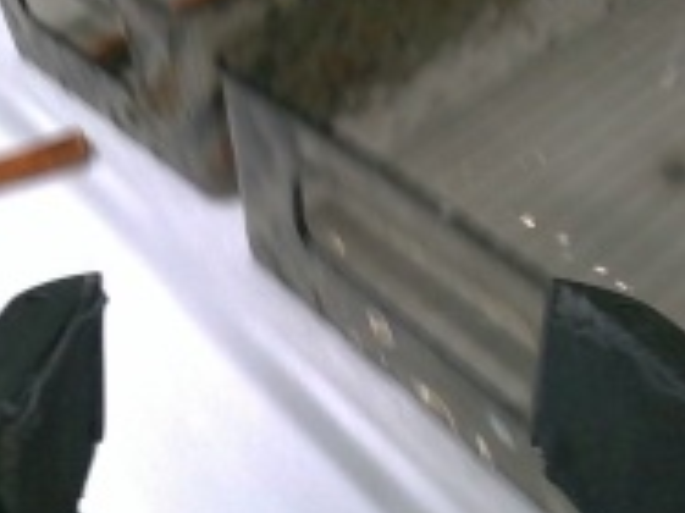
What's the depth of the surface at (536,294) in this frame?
15.9 centimeters.
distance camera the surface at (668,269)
25.8 centimeters.
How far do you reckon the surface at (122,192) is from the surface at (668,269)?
18.5 centimeters.
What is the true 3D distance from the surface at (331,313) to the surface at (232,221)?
5.9 centimeters.
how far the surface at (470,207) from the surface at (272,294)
7.5 centimeters.
